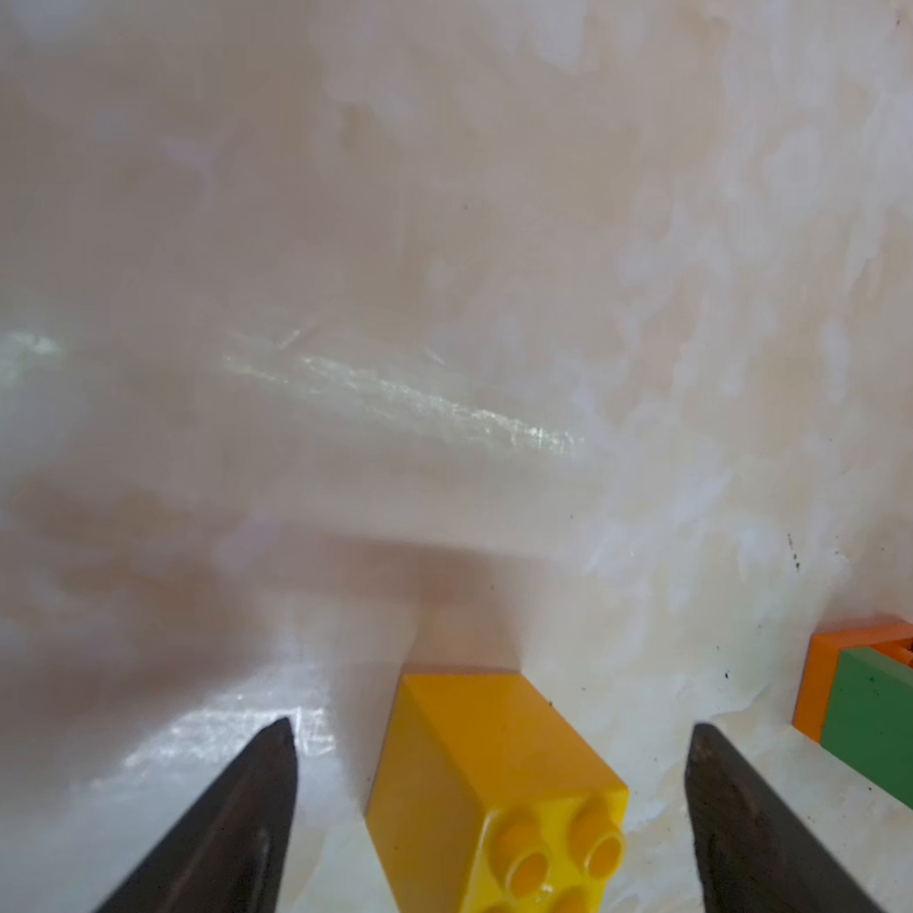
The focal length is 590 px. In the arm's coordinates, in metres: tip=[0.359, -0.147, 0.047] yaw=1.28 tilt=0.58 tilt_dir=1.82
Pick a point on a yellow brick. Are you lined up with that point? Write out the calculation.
Yellow brick: at (499, 800)
Going straight down, the gripper lands at: (412, 643)
Offset right in the image ≈ 0.002 m
Offset up in the image ≈ -0.010 m
Image right, in the arm's axes = (cos(yaw), sin(yaw)) = (cos(1.28), sin(1.28)) = (0.287, 0.958)
Image up, in the arm's axes = (-sin(yaw), cos(yaw)) = (-0.958, 0.287)
Move = offset right × image right + offset up × image up = 0.002 × (0.287, 0.958) + (-0.010) × (-0.958, 0.287) = (0.010, -0.001) m
New position = tip + move = (0.359, -0.147) + (0.010, -0.001) = (0.369, -0.148) m
Length of the move = √(0.010² + (-0.001)²) = 0.010 m
Lined up (within 0.02 m)? 0.010 < 0.02, so yes
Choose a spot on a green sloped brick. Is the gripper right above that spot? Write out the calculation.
Green sloped brick: at (901, 730)
Going straight down, the gripper lands at: (412, 643)
Offset right in the image ≈ 0.141 m
Offset up in the image ≈ -0.052 m
Image right, in the arm's axes = (cos(yaw), sin(yaw)) = (cos(1.28), sin(1.28)) = (0.287, 0.958)
Image up, in the arm's axes = (-sin(yaw), cos(yaw)) = (-0.958, 0.287)
Move = offset right × image right + offset up × image up = 0.141 × (0.287, 0.958) + (-0.052) × (-0.958, 0.287) = (0.090, 0.120) m
New position = tip + move = (0.359, -0.147) + (0.090, 0.120) = (0.449, -0.027) m
Length of the move = √(0.090² + 0.120²) = 0.150 m
Lined up (within 0.02 m)? 0.150 ≥ 0.02, so no
